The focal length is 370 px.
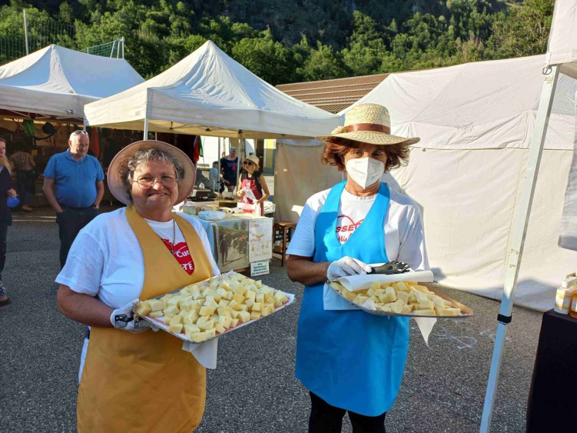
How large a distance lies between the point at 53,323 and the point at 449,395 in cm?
394

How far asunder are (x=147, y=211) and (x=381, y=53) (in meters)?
69.2

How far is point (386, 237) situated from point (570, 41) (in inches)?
53.4

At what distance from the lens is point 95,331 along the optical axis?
150 centimetres

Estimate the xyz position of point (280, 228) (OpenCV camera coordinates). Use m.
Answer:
(-0.15, 0.23, 6.93)

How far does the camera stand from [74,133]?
4.72 meters

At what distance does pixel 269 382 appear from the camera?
3111mm

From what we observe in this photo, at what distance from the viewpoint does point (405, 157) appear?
1952 mm

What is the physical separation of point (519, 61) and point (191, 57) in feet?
18.4

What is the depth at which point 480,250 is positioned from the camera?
18.2 feet

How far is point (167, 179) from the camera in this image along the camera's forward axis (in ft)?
5.31

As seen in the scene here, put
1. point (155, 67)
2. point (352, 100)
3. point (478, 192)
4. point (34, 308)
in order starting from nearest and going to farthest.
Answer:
point (34, 308)
point (478, 192)
point (352, 100)
point (155, 67)

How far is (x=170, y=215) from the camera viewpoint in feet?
5.68

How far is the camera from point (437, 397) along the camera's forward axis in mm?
3018

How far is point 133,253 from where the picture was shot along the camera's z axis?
1493 mm

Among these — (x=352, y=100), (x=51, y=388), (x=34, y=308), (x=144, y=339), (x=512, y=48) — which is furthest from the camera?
(x=512, y=48)

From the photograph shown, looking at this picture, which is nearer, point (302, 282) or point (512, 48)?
point (302, 282)

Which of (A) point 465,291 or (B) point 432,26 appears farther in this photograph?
(B) point 432,26

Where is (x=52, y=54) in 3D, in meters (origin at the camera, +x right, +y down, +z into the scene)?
(-6.09, -4.19, 9.63)

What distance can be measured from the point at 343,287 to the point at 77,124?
41.7 feet

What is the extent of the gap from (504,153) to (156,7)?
70.0 m

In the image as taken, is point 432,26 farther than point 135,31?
Yes

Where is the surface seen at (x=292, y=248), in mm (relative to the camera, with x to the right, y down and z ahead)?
(19, 155, 1820)
